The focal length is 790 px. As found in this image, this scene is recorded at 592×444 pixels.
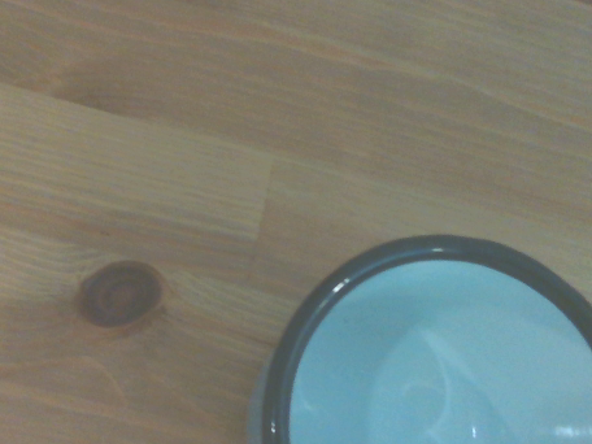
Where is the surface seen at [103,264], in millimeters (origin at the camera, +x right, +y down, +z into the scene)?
(-63, 14, 258)

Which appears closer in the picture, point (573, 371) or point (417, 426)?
point (573, 371)

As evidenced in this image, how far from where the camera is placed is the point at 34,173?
0.261 meters

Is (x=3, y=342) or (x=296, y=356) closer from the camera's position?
(x=296, y=356)

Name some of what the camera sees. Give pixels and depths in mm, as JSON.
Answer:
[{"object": "light-blue mug", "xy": [455, 407], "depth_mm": 259}]

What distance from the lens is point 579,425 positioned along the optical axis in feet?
0.676

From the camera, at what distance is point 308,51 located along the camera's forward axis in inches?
11.39

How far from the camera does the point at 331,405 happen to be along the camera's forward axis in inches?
10.06

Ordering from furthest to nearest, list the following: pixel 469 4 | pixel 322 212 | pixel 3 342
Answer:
pixel 469 4 → pixel 322 212 → pixel 3 342

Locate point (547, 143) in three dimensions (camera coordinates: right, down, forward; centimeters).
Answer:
(9.3, -2.9, 29.7)

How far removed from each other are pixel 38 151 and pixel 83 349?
0.068 m

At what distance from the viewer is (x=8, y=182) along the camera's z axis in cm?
25.8

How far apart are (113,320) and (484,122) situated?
152 mm

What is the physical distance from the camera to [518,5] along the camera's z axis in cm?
30.9

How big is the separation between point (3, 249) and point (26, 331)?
0.028m

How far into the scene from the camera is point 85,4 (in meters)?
0.278

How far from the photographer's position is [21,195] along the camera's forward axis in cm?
25.8
